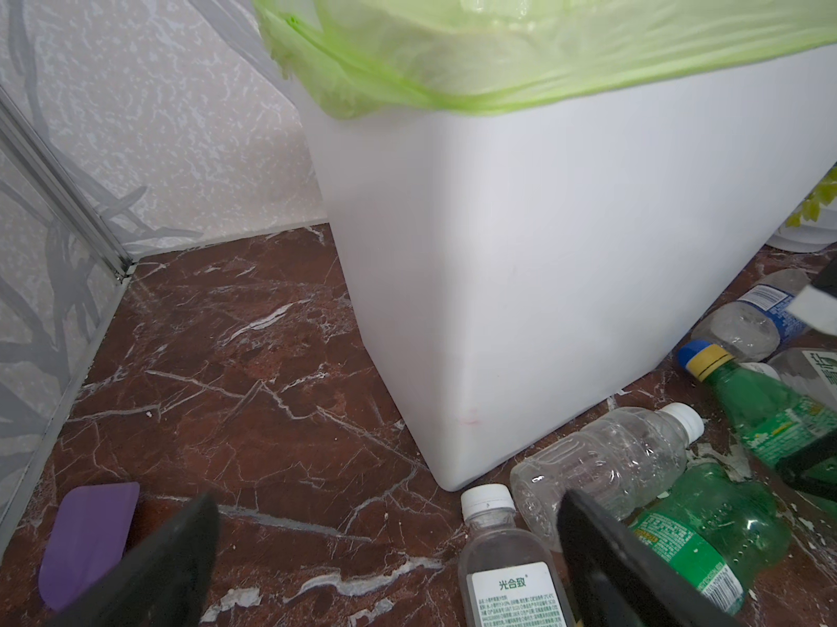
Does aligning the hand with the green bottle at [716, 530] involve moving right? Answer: Yep.
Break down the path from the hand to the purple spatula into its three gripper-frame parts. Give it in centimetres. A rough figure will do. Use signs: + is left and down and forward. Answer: +25, +21, +13
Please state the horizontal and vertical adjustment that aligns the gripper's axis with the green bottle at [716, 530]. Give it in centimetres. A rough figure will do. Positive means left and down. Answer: -22, +13
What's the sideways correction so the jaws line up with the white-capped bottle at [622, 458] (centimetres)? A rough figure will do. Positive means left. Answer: -17
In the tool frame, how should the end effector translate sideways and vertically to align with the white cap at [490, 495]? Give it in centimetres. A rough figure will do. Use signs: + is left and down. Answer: -8, +15
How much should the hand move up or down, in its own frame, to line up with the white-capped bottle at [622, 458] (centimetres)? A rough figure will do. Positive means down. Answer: +12
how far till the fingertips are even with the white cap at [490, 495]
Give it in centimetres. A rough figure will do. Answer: 12
